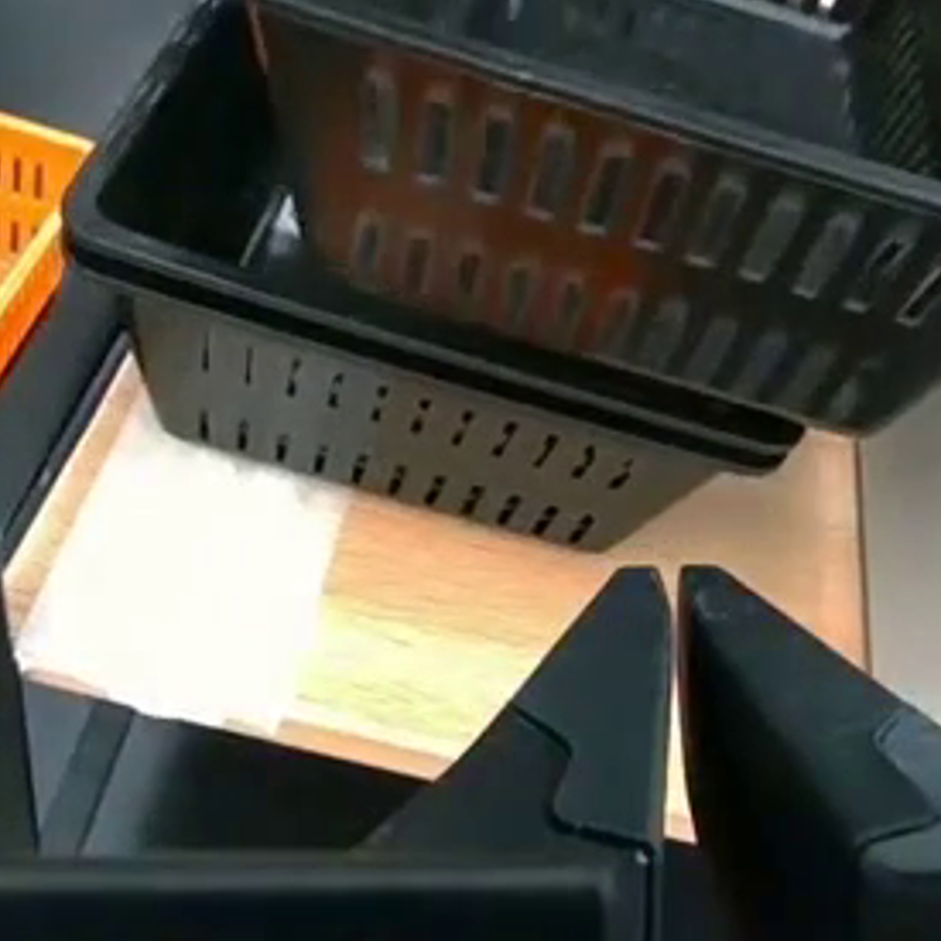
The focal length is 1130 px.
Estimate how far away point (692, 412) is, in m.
0.17
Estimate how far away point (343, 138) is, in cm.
14.0
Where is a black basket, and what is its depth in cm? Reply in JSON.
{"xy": [316, 378], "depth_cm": 17.6}
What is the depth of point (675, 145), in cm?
13.0
